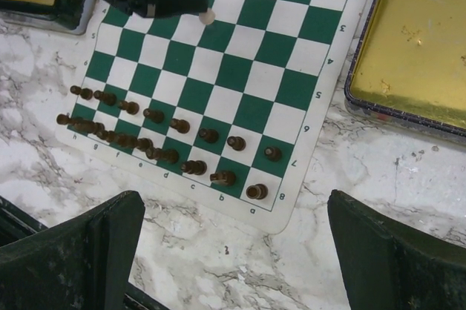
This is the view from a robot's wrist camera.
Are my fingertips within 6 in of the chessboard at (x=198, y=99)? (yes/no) no
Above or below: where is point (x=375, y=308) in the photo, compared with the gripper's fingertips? below
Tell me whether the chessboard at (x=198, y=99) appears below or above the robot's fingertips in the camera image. above
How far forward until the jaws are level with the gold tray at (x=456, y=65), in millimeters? 172
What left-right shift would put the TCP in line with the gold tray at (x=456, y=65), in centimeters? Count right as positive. 20.1
